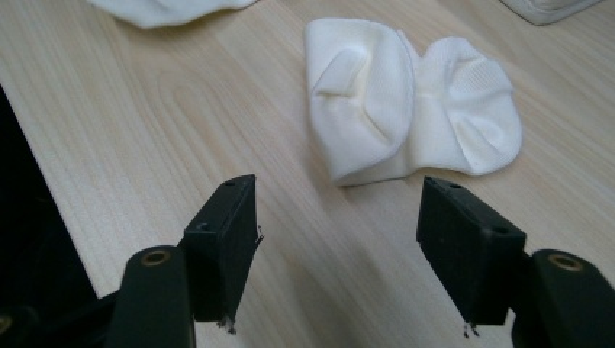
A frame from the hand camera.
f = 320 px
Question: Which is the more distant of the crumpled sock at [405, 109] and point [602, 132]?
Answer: point [602, 132]

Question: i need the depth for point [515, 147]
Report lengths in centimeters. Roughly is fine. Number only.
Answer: 15

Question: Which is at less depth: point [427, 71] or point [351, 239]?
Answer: point [351, 239]

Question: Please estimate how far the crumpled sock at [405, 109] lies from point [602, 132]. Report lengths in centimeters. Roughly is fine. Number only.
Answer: 12

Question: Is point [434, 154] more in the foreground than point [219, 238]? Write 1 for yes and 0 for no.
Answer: 0

